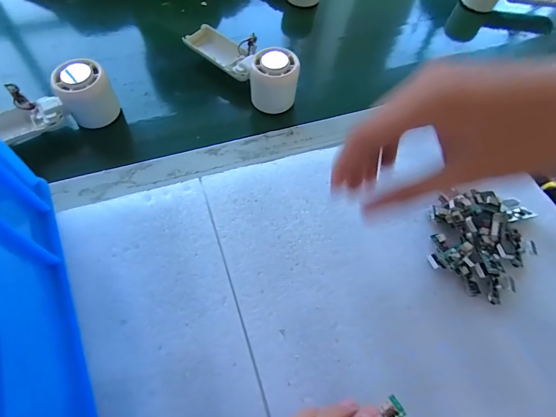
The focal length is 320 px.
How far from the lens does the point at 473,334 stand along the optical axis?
0.268 metres

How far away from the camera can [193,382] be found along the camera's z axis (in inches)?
8.74

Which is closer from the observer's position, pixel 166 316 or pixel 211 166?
pixel 166 316

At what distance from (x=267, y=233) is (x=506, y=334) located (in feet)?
0.677

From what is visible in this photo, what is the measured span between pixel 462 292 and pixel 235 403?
0.661ft

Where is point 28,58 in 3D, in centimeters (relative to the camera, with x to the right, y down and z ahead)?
(-58.7, -35.3, 70.9)

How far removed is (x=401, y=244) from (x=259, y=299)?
137 mm

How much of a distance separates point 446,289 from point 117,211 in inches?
11.36

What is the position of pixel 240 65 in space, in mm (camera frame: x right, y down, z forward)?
(-46, -175, 390)

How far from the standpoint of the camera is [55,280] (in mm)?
227

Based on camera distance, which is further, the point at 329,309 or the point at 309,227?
the point at 309,227

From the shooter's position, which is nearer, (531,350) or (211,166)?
(531,350)

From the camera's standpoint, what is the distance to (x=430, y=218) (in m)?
0.303

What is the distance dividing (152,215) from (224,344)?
0.410ft

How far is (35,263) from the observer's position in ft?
0.665

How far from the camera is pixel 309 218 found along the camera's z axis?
11.58 inches

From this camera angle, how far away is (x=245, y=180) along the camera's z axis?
0.304 metres

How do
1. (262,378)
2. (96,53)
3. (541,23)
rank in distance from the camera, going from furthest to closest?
(96,53) > (541,23) > (262,378)

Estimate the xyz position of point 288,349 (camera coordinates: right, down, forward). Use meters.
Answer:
(0.007, 0.105, 0.240)

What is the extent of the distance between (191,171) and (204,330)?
170 millimetres

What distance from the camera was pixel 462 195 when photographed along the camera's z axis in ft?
1.054

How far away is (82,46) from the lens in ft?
2.637

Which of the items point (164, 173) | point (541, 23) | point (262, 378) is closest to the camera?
point (262, 378)
